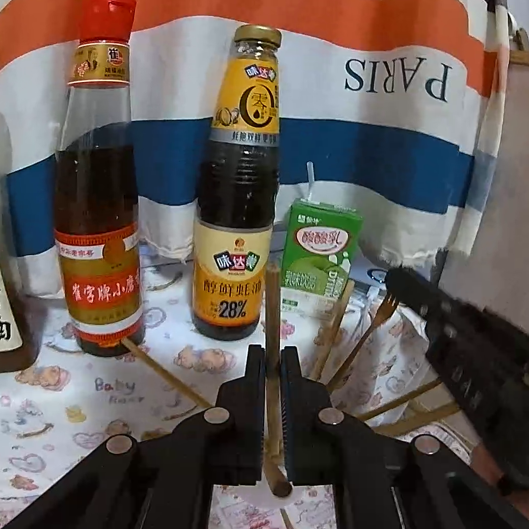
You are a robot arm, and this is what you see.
I want a half-size crop that includes the red-capped dark bottle @ (x=95, y=185). Which half do I discard, left or right?
(a) left
(b) right
b
Hit the red-capped dark bottle @ (x=95, y=185) from its left side, as seen in the image: would it move toward the picture's middle?
(a) no
(b) yes
b
